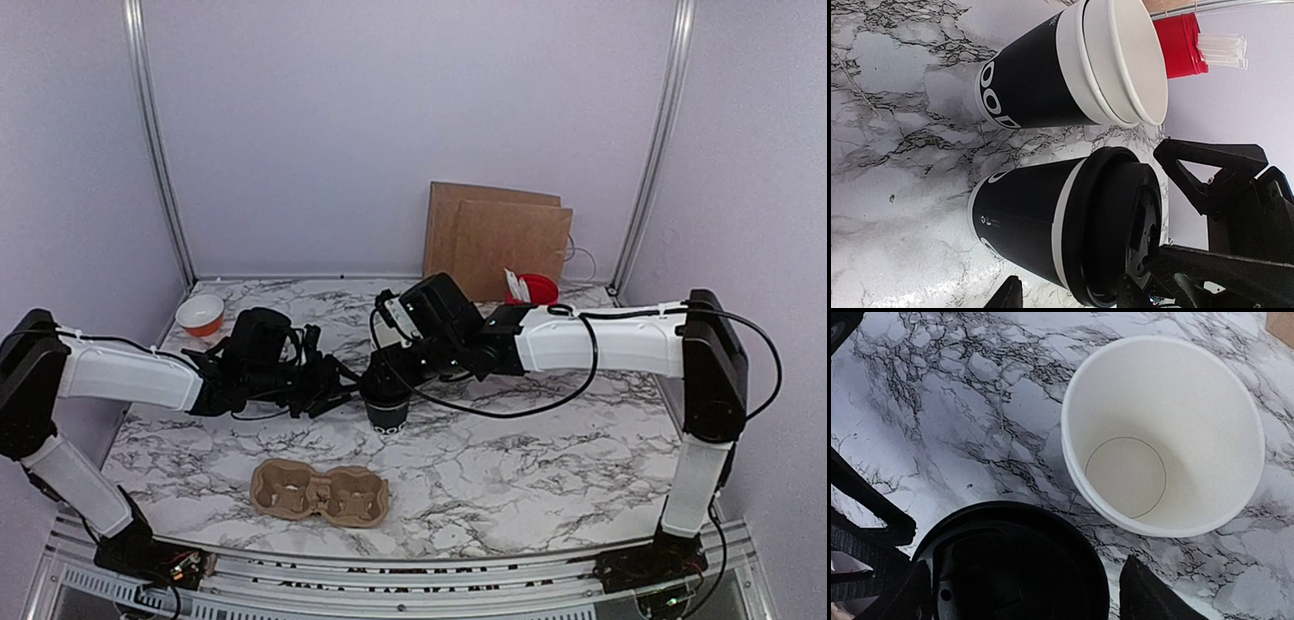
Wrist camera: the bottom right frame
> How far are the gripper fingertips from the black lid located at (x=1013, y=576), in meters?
0.011 meters
